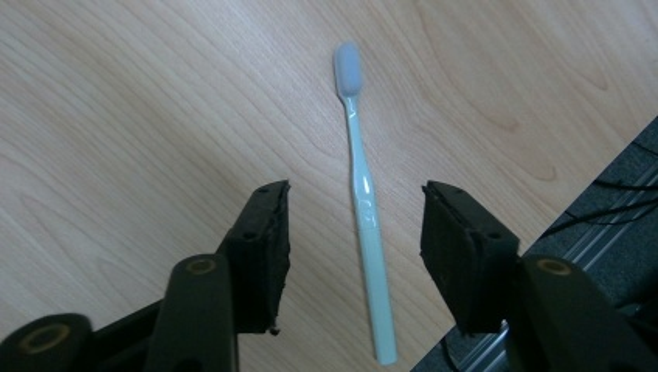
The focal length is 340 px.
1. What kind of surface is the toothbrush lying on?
A light wood-grain tabletop
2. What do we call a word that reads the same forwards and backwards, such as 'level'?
A word that reads the same in both directions is called a palindrome.
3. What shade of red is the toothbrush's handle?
It isn't red; it's pale blue-green
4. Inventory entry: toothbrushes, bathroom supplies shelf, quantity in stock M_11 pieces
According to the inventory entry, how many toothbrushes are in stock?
The entry lists M_11 pieces in stock.
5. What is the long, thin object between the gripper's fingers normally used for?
Cleaning teeth
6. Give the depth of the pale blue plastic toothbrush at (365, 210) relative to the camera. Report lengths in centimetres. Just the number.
19.5
